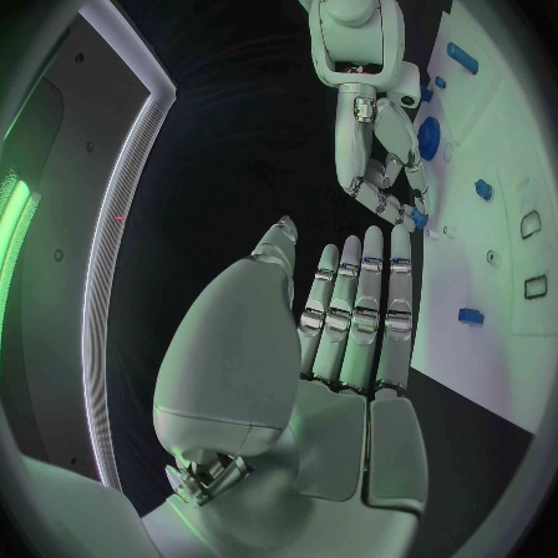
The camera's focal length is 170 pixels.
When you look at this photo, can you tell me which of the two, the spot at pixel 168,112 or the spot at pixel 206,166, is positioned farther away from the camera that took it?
The spot at pixel 168,112.
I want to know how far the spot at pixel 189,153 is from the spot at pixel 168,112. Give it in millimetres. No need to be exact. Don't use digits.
Seven hundred forty-eight millimetres.
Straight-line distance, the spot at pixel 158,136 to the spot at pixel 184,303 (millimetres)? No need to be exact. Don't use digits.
One thousand two hundred thirty-two millimetres.
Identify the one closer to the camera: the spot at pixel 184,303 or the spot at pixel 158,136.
The spot at pixel 184,303.
